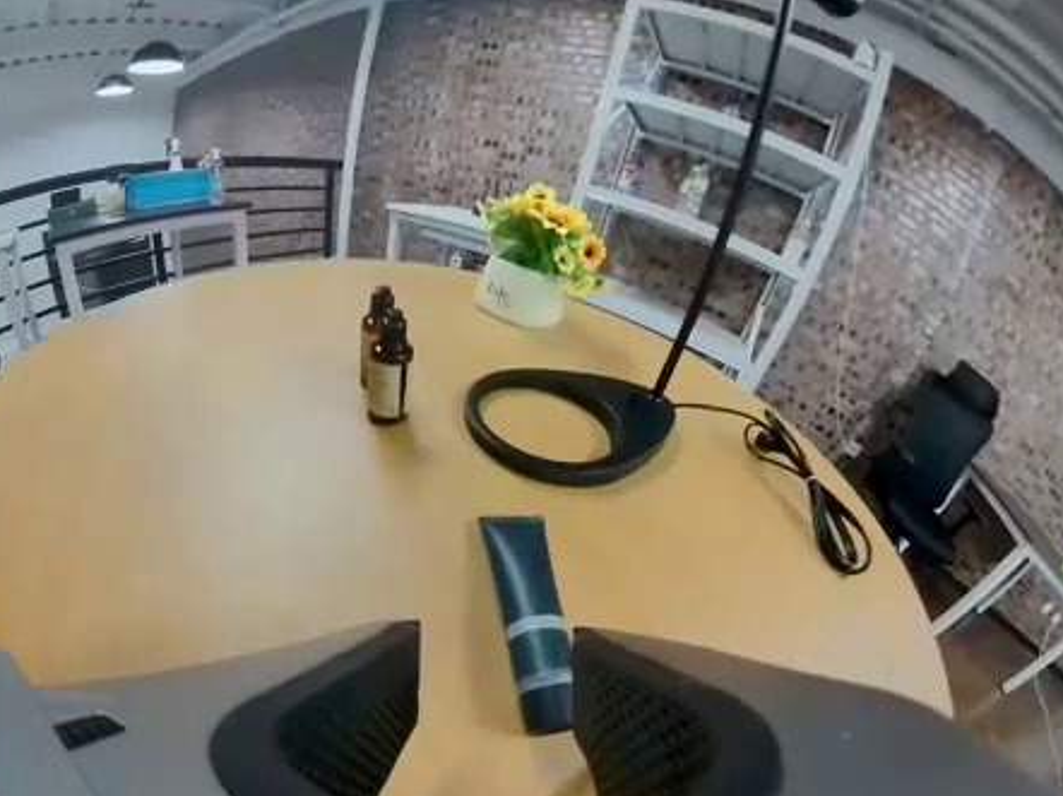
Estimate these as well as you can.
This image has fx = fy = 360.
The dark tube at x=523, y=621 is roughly 2.6 centimetres across.
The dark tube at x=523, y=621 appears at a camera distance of 14.8 centimetres.
